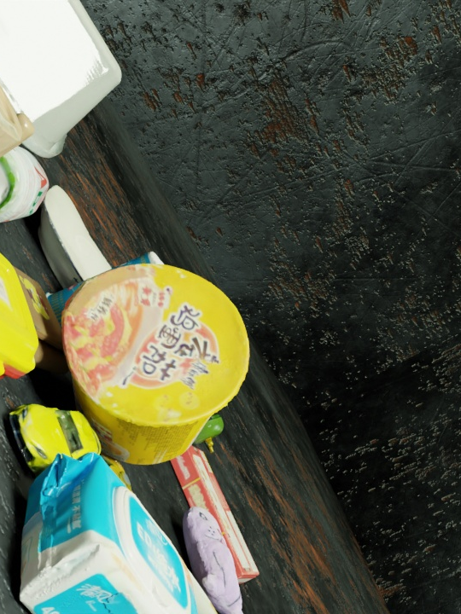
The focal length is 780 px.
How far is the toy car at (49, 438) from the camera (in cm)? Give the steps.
Edges: (17, 447), (89, 422)
Real span ≈ 5.2 cm
Span in the image = √((89 - 17)² + (447 - 422)²) = 76 px
Depth = focal length × real span / span in the image = 780 × 5.2 / 76 = 53.4 cm
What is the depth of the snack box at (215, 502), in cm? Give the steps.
Edges: (183, 452), (244, 582)
Real span ≈ 15.6 cm
Span in the image = √((244 - 183)² + (582 - 452)²) = 144 px
Depth = focal length × real span / span in the image = 780 × 15.6 / 144 = 84.5 cm
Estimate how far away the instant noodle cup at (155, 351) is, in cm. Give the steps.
Edges: (155, 264), (155, 464)
Real span ≈ 15.6 cm
Span in the image = 464 - 264 = 200 px
Depth = focal length × real span / span in the image = 780 × 15.6 / 200 = 60.8 cm
